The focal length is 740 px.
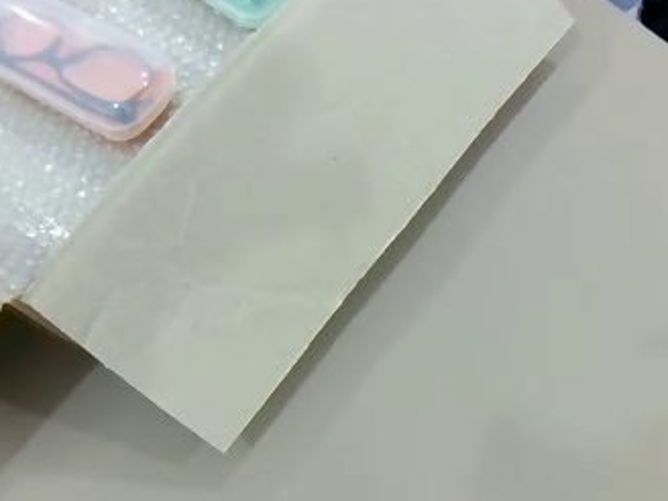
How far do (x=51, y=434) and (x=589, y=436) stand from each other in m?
0.31

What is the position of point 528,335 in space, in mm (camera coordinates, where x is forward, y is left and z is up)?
(409, -111, -47)

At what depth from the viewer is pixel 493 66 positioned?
42.0 centimetres

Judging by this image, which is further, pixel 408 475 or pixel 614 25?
pixel 614 25

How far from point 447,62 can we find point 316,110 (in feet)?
0.28

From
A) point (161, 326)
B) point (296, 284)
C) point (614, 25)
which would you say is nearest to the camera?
point (161, 326)

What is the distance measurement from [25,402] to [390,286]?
223mm

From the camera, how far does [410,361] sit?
1.326ft

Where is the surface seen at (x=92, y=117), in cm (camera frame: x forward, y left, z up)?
(44.4, 15.2, 8.6)

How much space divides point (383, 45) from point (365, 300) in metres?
0.14

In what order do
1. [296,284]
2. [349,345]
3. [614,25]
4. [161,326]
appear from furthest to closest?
1. [614,25]
2. [349,345]
3. [296,284]
4. [161,326]

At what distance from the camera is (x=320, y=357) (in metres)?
0.41

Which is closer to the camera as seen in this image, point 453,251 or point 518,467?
point 518,467

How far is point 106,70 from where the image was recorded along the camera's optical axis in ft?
1.50

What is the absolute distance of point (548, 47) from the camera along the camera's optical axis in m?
0.44

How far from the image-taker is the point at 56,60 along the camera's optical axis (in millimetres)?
459

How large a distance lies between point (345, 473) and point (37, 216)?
0.781 ft

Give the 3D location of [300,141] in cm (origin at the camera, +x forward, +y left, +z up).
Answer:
(37.1, 1.7, 5.5)

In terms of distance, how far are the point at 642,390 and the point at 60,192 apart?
36.8cm

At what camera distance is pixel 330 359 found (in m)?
0.40

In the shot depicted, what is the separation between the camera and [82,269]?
0.33m

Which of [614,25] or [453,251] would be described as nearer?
[453,251]

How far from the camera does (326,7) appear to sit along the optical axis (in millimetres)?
372
